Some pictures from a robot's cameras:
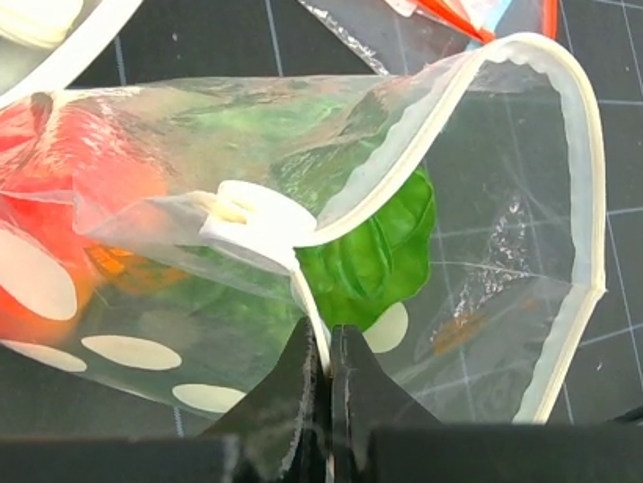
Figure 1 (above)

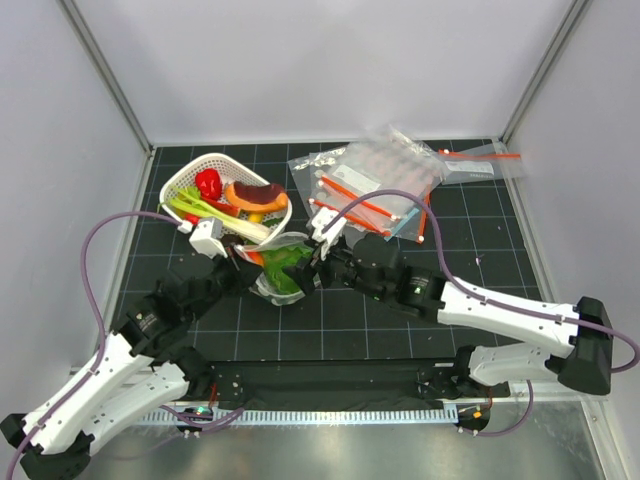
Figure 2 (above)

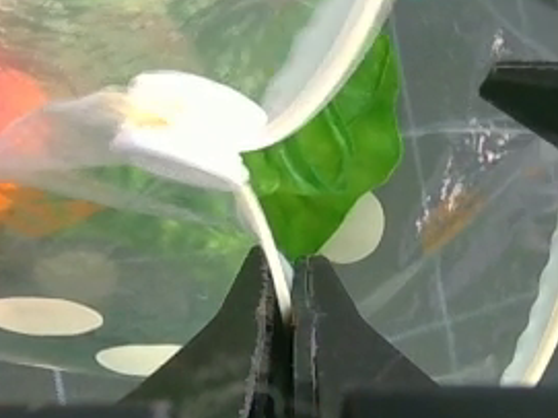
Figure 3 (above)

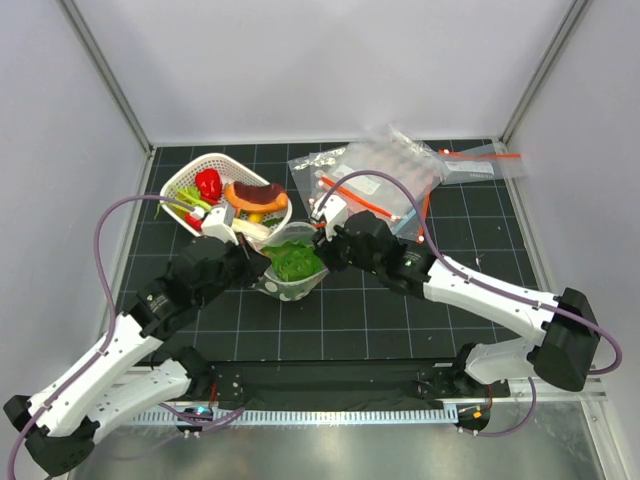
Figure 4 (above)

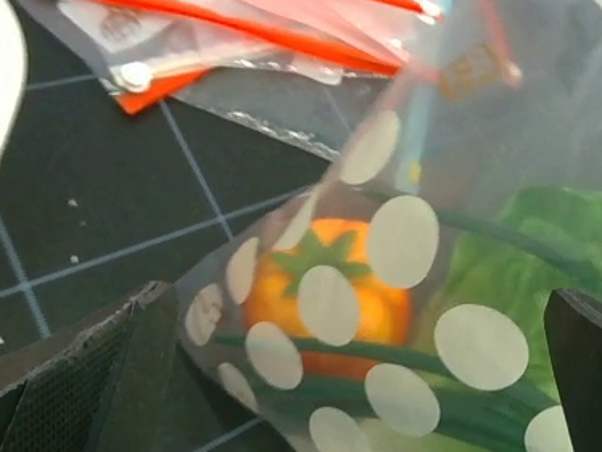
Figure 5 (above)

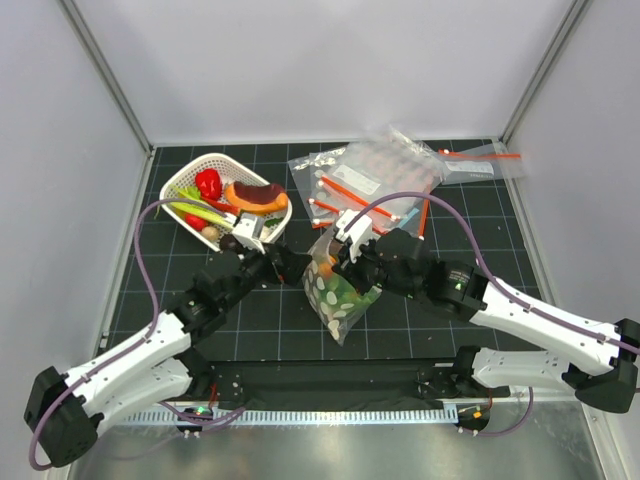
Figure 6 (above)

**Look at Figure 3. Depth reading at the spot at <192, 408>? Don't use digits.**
Eight centimetres.

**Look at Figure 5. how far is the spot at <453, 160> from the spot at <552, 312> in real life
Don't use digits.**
Seven centimetres.

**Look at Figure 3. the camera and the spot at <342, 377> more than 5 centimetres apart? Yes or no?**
Yes.

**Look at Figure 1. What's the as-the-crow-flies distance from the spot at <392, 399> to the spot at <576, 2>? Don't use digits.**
Sixty-one centimetres.

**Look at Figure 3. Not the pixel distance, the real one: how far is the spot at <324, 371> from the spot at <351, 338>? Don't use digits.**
One centimetre.

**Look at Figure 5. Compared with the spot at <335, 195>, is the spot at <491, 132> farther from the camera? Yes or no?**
No.

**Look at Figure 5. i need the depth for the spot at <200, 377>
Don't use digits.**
Thirty-two centimetres.

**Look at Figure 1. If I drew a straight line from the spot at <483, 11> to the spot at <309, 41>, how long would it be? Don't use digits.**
Sixteen centimetres.

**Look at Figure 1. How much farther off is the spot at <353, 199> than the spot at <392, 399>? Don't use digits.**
Three centimetres.

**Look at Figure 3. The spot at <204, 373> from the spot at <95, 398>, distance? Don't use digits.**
Twenty-nine centimetres.

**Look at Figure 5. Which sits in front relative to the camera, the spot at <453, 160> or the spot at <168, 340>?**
The spot at <168, 340>.

